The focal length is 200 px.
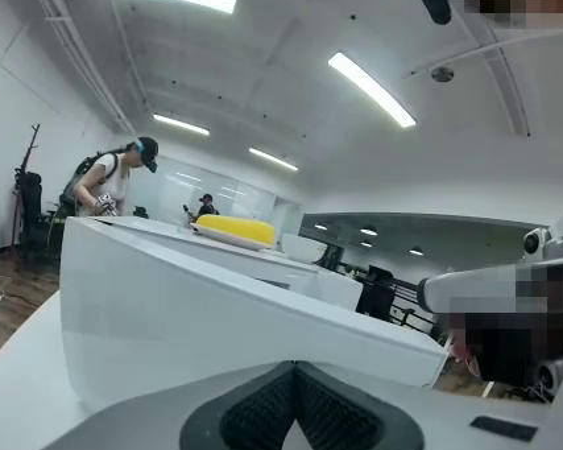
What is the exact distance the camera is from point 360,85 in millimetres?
1833

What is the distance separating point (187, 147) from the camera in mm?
4996

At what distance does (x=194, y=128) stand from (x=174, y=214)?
2127 millimetres

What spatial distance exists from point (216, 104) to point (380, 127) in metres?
3.55

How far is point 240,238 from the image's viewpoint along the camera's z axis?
0.34m

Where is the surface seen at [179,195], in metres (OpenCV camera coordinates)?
(-2.587, -0.806, 4.941)

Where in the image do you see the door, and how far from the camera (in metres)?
(202,316), 0.092 metres

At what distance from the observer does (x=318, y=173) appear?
6.05m

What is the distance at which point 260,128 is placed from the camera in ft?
16.25

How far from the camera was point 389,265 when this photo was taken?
21.734 feet

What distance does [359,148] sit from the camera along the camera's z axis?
4545 mm

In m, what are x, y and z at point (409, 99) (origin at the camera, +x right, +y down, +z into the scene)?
(1.852, -1.977, 2.543)

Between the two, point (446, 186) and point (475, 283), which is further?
point (446, 186)

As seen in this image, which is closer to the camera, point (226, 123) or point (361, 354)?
point (361, 354)

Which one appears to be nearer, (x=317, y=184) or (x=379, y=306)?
(x=379, y=306)

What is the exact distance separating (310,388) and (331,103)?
168.28 inches

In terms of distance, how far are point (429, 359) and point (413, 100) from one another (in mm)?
3677

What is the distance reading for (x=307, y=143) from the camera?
514.2 centimetres
